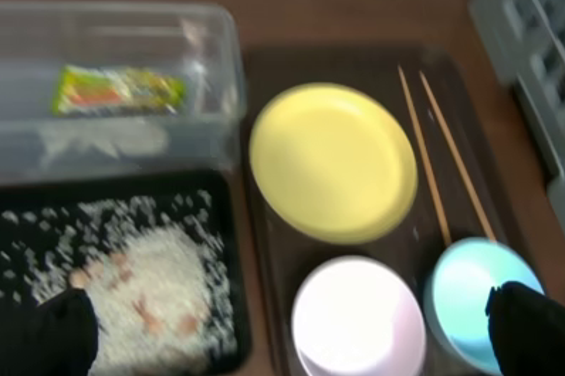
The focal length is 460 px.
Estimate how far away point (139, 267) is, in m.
0.426
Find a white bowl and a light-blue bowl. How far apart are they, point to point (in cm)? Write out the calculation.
White bowl: at (359, 335), depth ≈ 42.4 cm
Light-blue bowl: at (479, 264), depth ≈ 47.8 cm
Gap across the image ≈ 14.2 cm
Depth gap = 47.8 − 42.4 = 5.4 cm
Total distance = √(gap across the image² + depth gap²) = √(14.2² + 5.4²) = 15.2 cm
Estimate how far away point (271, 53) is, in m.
0.567
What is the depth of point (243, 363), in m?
0.404
